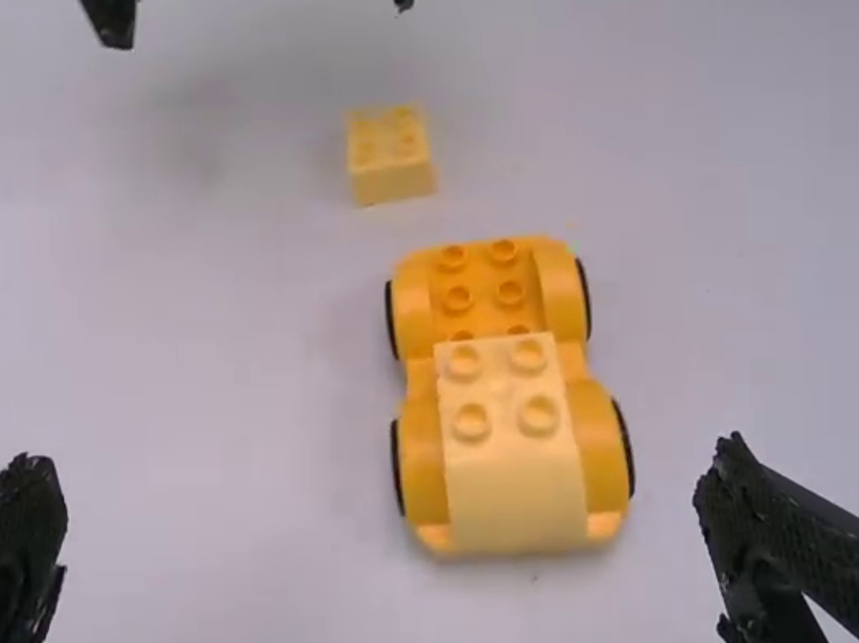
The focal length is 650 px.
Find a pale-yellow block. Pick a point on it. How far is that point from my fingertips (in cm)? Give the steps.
Where the fingertips would meet: at (372, 492), depth ≈ 9.5 cm
Pale-yellow block: at (512, 459), depth ≈ 15.1 cm
Ahead = object depth − fingertip depth = 15.1 − 9.5 = 5.6 cm
Right of the fingertips ≈ 3.3 cm
Down from the fingertips ≈ 1.3 cm
Straight-line distance = √(ahead² + right² + down²) = √(5.6² + 3.3² + 1.3²) = 6.6 cm
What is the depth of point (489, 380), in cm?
16.1
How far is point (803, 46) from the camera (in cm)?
27.0
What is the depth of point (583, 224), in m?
0.235
